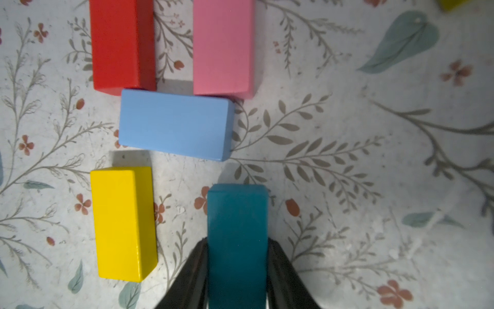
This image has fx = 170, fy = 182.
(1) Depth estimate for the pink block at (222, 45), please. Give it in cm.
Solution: approximately 8.1 cm
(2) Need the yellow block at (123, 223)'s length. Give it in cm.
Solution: approximately 6.2 cm
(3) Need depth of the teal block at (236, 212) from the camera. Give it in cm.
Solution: approximately 8.2 cm
